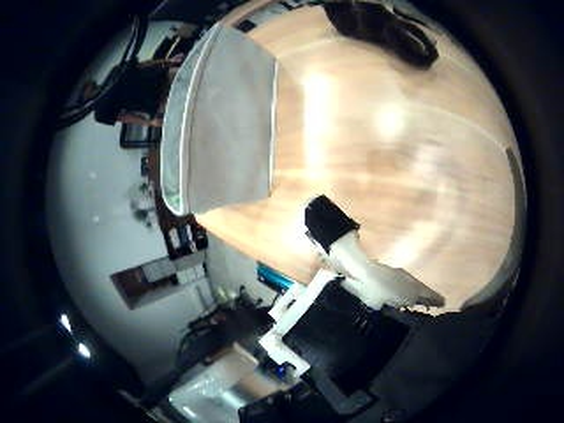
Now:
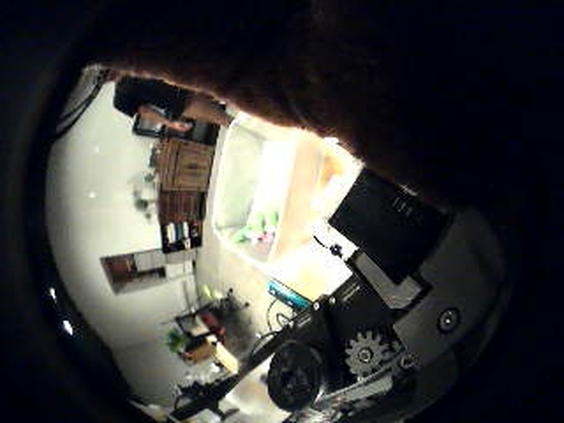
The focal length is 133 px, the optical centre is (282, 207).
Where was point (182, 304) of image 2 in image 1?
[199, 309]
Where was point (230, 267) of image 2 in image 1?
[237, 263]
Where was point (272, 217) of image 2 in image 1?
hidden
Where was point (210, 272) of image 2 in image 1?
[222, 272]
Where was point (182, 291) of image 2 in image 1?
[197, 296]
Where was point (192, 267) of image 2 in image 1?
[204, 269]
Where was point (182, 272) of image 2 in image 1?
[194, 276]
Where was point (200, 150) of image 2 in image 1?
hidden
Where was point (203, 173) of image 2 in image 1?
hidden
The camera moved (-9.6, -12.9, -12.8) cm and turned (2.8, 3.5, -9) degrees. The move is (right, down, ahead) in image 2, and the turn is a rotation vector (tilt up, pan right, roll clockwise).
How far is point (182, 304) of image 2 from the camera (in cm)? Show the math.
Same point in image 1: (199, 309)
Lens distortion: too large to triangulate
Depth by eye: about 244.2 cm
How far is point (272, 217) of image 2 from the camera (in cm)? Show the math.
Same point in image 1: hidden, so can't triangulate
Depth by eye: about 34.8 cm
